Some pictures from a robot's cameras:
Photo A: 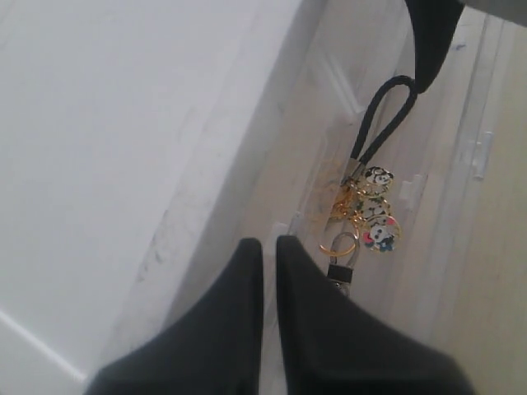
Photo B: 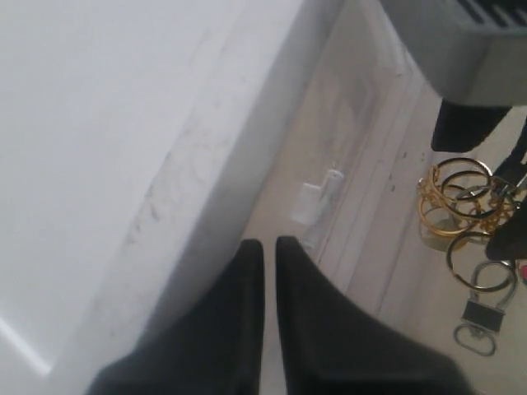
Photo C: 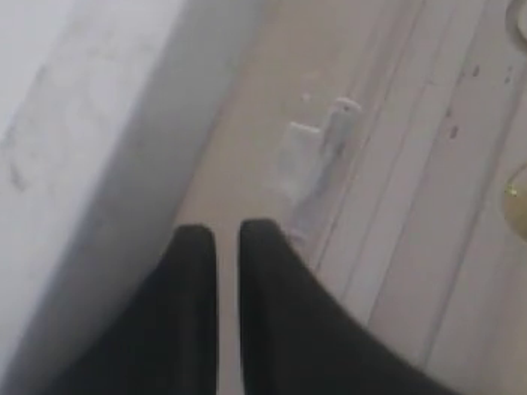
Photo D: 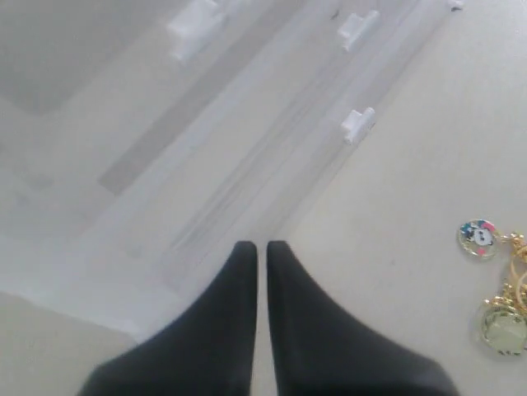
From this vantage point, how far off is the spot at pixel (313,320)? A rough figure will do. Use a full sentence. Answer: Relative to the camera, the spot at pixel (313,320) sits at a depth of 3 in.
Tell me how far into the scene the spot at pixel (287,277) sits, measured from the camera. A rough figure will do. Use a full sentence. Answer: The photo places the spot at pixel (287,277) at a depth of 4 in.
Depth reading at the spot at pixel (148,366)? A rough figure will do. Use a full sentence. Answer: The distance from the camera to the spot at pixel (148,366) comes out to 2 in.
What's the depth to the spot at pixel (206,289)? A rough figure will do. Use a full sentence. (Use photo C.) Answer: Measured from the camera, the spot at pixel (206,289) is 4 in away.
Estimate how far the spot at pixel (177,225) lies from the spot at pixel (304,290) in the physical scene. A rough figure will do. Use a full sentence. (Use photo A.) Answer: Between the spot at pixel (304,290) and the spot at pixel (177,225), the distance is 3 in.
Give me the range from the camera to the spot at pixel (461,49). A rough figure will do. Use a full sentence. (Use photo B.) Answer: The spot at pixel (461,49) has a depth from the camera of 3 in.
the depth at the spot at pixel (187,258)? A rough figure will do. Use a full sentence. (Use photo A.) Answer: The distance between the lens and the spot at pixel (187,258) is 5 in.
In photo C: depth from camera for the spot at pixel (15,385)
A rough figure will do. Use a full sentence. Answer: The depth of the spot at pixel (15,385) is 4 in.
